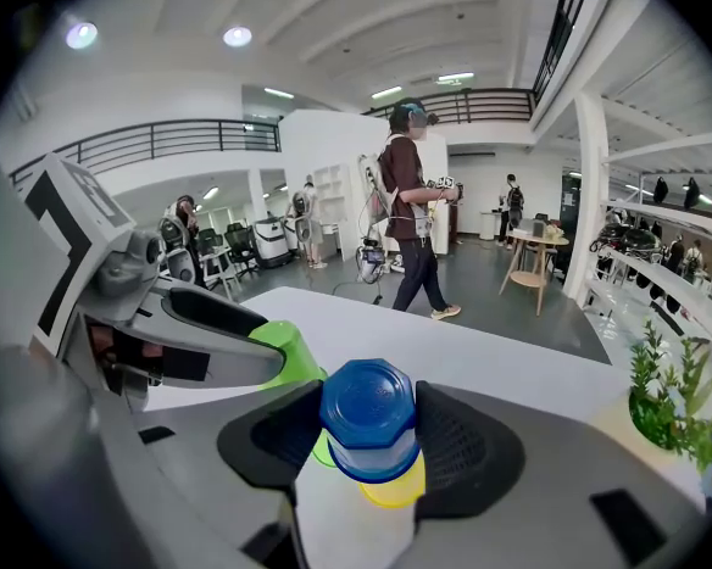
1. If you stretched a string from point x=276, y=145 straight to point x=505, y=216, how long would it be?
roughly 6.14m
2. between point x=276, y=145 and point x=505, y=216 which is further from camera
point x=276, y=145
3. distance from point x=499, y=254 to point x=485, y=232?
roughly 1.60m
4. Which is the more faraway one, point x=504, y=261 or point x=485, y=232?
point x=485, y=232
5. Is it point x=499, y=254 or point x=498, y=299 that's closer to the camera?
point x=498, y=299
6. Estimate how far from the lens point x=416, y=258 is.
roughly 1.18m
